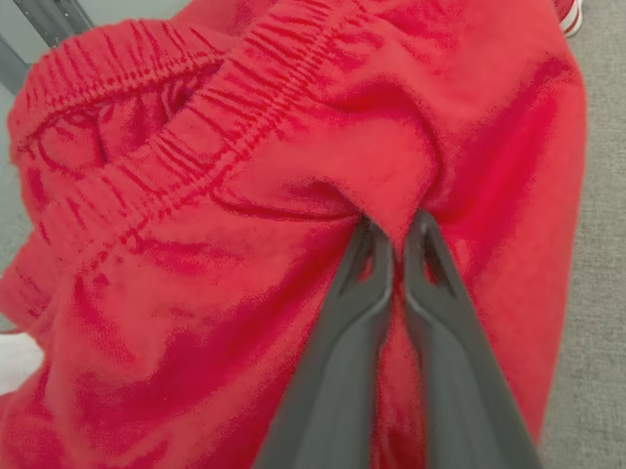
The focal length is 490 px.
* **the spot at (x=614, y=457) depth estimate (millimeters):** 120
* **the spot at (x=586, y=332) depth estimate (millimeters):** 136
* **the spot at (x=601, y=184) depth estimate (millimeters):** 159
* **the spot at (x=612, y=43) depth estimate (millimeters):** 192
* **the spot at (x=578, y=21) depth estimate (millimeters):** 200
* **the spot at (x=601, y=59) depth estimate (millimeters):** 188
